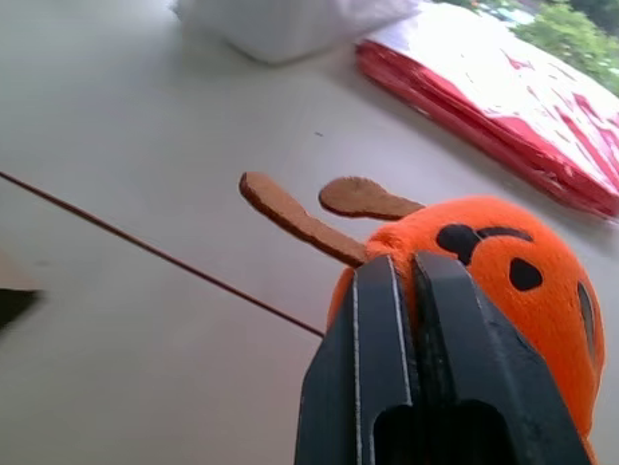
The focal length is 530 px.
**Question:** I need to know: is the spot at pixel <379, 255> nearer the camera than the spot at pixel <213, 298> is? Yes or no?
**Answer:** Yes.

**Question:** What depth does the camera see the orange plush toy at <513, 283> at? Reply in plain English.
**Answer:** Maybe 0.115 meters.

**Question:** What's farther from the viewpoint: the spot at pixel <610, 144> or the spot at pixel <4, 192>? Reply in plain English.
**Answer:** Looks like the spot at pixel <610, 144>.

